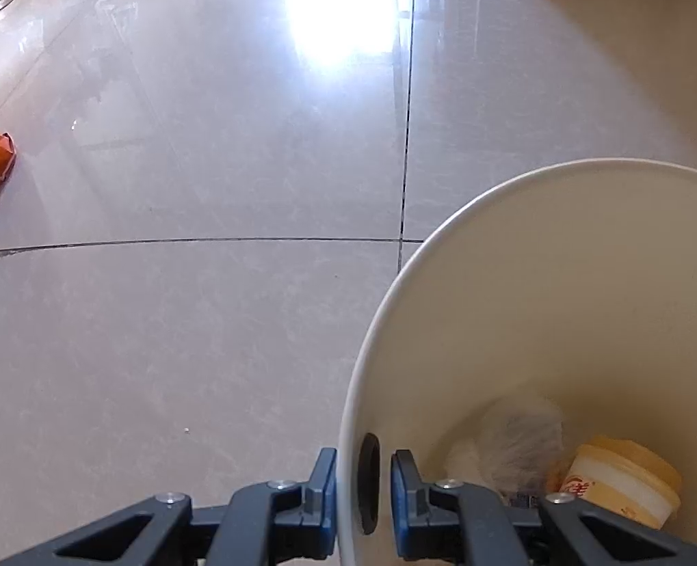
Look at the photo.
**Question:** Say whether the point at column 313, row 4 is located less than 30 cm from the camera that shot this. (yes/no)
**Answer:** No

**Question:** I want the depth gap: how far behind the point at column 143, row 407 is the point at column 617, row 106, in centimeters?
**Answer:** Around 16.9 cm, I think.

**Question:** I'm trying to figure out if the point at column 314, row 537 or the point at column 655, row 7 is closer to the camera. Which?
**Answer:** The point at column 314, row 537.

